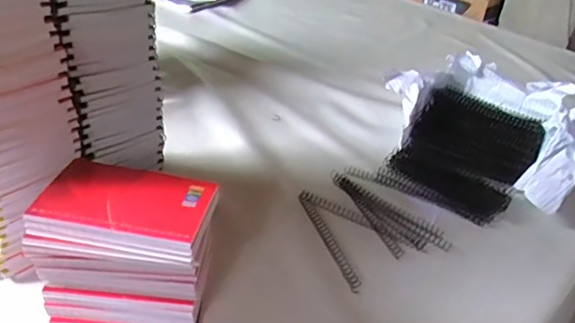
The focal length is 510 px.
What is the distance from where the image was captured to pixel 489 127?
71.0cm

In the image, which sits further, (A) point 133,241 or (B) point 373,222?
(B) point 373,222

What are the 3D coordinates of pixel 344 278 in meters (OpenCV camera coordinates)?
(0.059, 0.120, 0.523)

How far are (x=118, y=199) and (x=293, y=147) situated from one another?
351 mm

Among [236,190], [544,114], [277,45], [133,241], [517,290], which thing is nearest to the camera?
[133,241]

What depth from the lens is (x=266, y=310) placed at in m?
0.486

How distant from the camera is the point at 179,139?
2.417 feet

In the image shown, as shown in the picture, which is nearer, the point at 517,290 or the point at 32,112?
the point at 32,112

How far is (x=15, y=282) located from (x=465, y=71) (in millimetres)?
647

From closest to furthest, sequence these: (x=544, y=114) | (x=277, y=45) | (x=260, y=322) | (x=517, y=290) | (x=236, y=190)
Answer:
(x=260, y=322) → (x=517, y=290) → (x=236, y=190) → (x=544, y=114) → (x=277, y=45)

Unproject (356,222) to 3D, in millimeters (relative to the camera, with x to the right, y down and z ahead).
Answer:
(81, 72, 601)

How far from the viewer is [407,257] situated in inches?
22.11

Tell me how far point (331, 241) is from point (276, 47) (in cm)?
53.7

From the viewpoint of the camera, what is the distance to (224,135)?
734mm

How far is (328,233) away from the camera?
1.889 feet

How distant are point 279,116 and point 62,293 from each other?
44.4 centimetres

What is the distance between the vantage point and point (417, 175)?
0.681 metres

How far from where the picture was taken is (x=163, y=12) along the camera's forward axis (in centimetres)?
114.8

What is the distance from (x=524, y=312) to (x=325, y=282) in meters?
0.213

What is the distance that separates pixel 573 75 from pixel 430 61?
0.297m

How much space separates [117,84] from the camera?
0.482m

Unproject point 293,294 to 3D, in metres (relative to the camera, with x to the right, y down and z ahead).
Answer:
(0.005, 0.132, 0.505)

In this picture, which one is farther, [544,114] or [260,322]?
[544,114]
